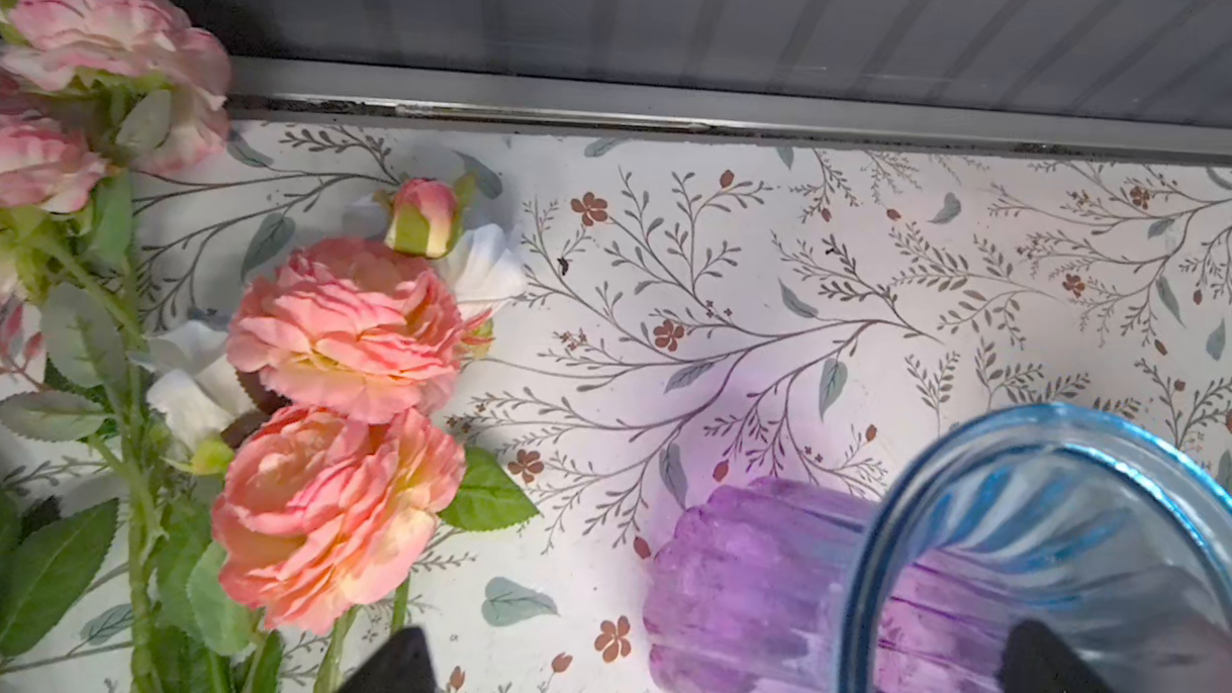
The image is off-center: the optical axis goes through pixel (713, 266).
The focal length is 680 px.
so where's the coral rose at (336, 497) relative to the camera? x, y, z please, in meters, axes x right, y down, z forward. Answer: -0.122, 0.067, 0.218
